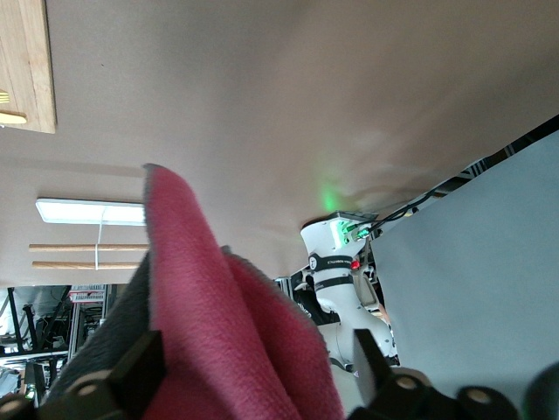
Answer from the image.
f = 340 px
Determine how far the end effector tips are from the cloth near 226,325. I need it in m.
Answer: The cloth near 226,325 is 0.022 metres away.
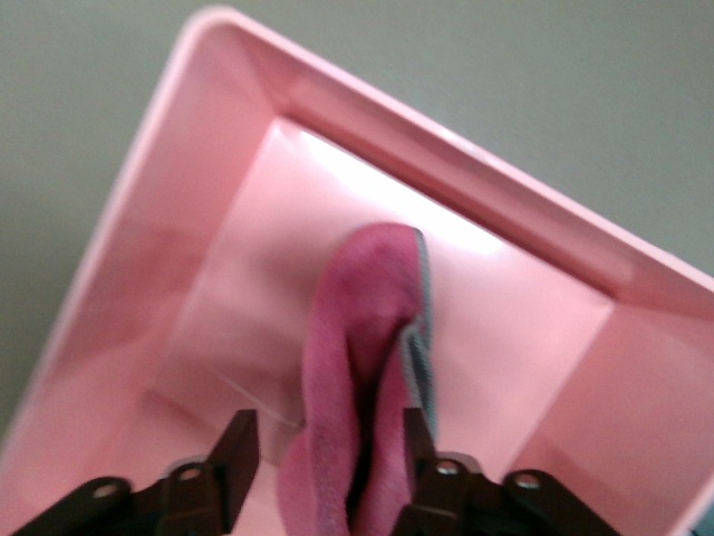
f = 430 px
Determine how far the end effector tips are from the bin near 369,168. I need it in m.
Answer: The bin near 369,168 is 0.140 metres away.
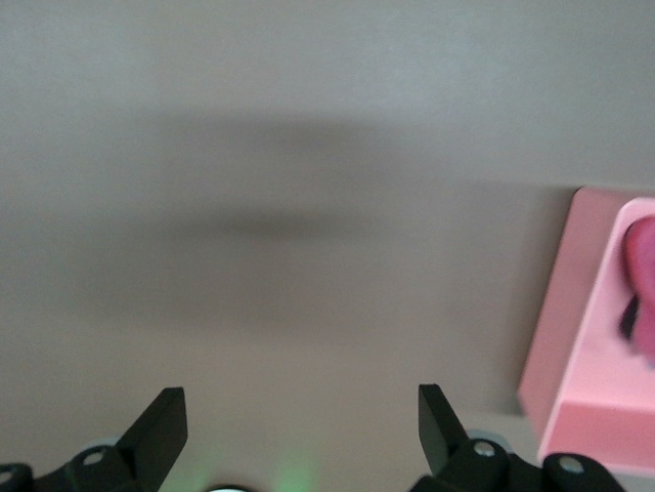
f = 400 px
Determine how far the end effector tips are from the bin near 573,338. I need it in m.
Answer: The bin near 573,338 is 0.371 metres away.
